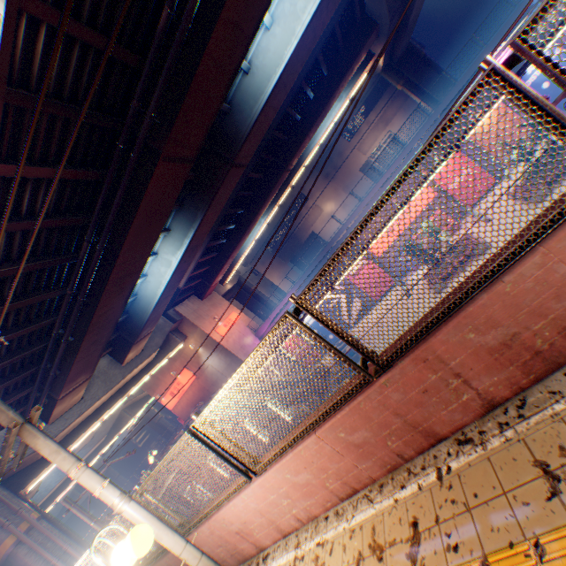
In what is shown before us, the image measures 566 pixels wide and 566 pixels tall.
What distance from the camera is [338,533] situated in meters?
3.55

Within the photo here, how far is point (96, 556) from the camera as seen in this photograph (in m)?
2.91

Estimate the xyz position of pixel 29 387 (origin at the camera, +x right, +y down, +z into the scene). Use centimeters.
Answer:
(-1273, 527, 1422)

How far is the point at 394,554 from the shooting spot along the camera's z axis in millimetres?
2764

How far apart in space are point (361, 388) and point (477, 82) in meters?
2.80

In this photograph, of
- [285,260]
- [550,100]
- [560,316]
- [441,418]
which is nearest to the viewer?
[560,316]

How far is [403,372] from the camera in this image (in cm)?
294

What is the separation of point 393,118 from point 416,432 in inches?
1776

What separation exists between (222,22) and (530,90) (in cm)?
833

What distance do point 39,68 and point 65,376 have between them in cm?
1316

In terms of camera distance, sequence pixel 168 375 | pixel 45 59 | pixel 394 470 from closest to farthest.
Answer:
pixel 394 470 → pixel 45 59 → pixel 168 375

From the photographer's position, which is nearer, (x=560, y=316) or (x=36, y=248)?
(x=560, y=316)

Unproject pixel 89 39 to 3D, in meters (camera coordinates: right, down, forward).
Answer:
(-4.35, -5.49, 6.37)

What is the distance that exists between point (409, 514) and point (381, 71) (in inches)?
1406

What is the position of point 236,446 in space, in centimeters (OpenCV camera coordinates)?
(-64, 225, 390)

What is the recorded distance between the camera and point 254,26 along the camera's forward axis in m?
8.56

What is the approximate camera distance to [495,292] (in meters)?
2.46

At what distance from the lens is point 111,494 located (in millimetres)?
3955

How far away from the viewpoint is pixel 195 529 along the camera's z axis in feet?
16.6

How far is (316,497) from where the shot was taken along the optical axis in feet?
12.8

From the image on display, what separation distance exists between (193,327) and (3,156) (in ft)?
73.0

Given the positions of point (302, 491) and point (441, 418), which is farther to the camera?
point (302, 491)
